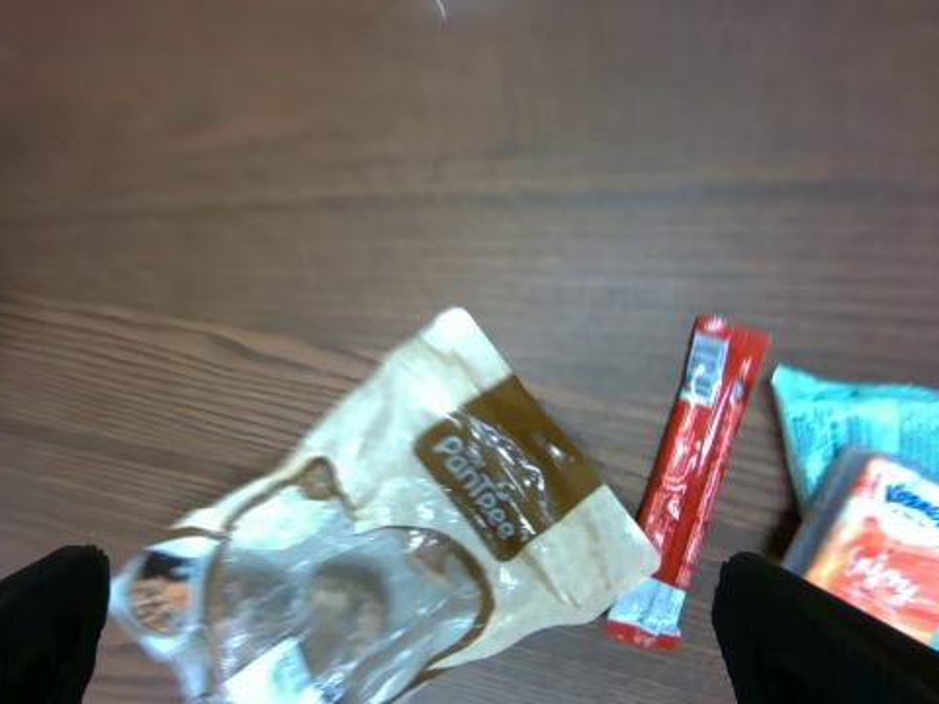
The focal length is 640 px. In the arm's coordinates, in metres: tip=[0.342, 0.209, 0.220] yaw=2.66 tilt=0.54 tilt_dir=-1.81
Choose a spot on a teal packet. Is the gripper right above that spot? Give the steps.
Teal packet: pixel (918, 423)
Going straight down, the gripper lands at: (478, 467)
Offset right in the picture ≈ 0.181 m
Offset up in the picture ≈ 0.022 m
Picture right, in the arm's axes = (cos(yaw), sin(yaw)) = (cos(2.66), sin(2.66)) = (-0.886, 0.463)
Picture up, in the arm's axes = (-sin(yaw), cos(yaw)) = (-0.463, -0.886)
Move = offset right × picture right + offset up × picture up = 0.181 × (-0.886, 0.463) + 0.022 × (-0.463, -0.886) = (-0.171, 0.064) m
Goal = tip + move = (0.342, 0.209) + (-0.171, 0.064) = (0.171, 0.273) m
Distance to move = √((-0.171)² + 0.064²) = 0.183 m
Lined up (within 0.02 m)? 0.183 ≥ 0.02, so no
